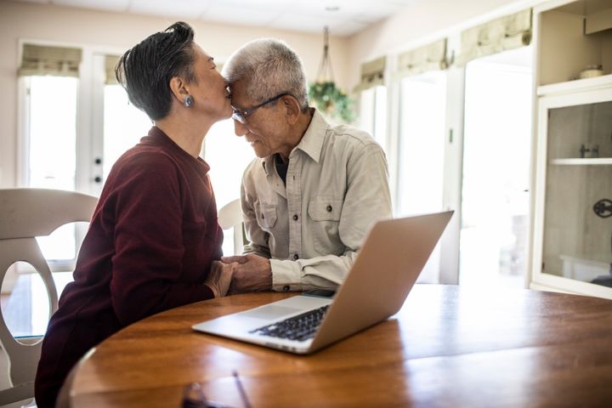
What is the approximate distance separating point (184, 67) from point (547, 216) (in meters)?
2.66

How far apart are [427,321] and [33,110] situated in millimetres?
5171

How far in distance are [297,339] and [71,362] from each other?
1.98 ft

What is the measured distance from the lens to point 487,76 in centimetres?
409

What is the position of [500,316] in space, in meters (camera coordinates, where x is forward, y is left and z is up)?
(1.10, -0.41, -0.24)

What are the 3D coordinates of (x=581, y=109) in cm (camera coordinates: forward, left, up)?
(300, -158, 54)

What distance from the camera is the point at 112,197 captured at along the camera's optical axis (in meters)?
1.15

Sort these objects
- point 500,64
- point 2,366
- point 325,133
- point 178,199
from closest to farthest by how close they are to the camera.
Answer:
point 178,199, point 325,133, point 2,366, point 500,64

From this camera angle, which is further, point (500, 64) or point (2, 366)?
point (500, 64)

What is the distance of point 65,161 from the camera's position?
5270mm

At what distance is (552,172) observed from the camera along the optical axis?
3.24 metres

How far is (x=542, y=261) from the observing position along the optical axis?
3.26m

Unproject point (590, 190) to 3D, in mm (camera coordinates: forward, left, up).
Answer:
(3010, -1632, 76)

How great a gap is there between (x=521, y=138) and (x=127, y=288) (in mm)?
3286

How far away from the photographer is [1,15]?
4910 millimetres

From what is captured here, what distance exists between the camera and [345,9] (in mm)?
5090

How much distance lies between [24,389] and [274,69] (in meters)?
1.14

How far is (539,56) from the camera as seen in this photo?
3354 millimetres

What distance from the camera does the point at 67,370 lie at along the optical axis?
1.15 meters

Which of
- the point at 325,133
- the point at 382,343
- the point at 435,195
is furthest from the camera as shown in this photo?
the point at 435,195

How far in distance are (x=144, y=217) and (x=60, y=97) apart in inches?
187

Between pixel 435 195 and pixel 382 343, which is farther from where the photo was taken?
pixel 435 195

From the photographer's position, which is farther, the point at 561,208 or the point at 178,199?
the point at 561,208
